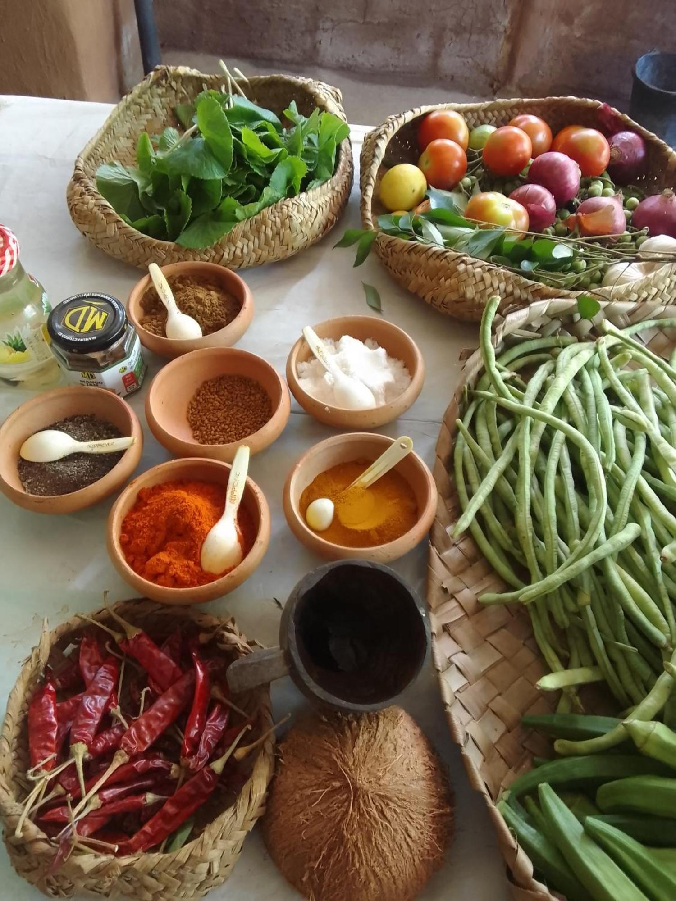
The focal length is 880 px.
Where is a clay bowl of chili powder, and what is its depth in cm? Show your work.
Location: (182, 530)
Edge pixels: (110, 555), (267, 502)
Size in the image = √((267 - 110)² + (555 - 502)²) = 166 px
True size ≈ 11.8 cm
Depth = focal length · true size / size in the image = 880 · 11.8 / 166 = 62.6 cm
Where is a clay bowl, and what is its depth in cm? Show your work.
Location: (192, 474)
Edge pixels: (105, 542), (269, 517)
Size in the image = √((269 - 105)² + (542 - 517)²) = 166 px
True size ≈ 11.9 cm
Depth = focal length · true size / size in the image = 880 · 11.9 / 166 = 63.1 cm
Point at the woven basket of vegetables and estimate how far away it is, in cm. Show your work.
Location: (212, 168)
Edge pixels: (66, 195), (350, 149)
Size in the image = √((350 - 66)² + (195 - 149)²) = 288 px
True size ≈ 27.2 cm
Depth = focal length · true size / size in the image = 880 · 27.2 / 288 = 83.1 cm
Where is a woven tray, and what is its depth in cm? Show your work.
Location: (245, 236)
Edge pixels: (75, 174), (350, 176)
Size in the image = √((350 - 75)² + (176 - 174)²) = 275 px
True size ≈ 26.5 cm
Depth = focal length · true size / size in the image = 880 · 26.5 / 275 = 84.8 cm
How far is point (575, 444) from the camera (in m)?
0.67
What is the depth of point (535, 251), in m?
0.78
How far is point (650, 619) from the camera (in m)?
0.60
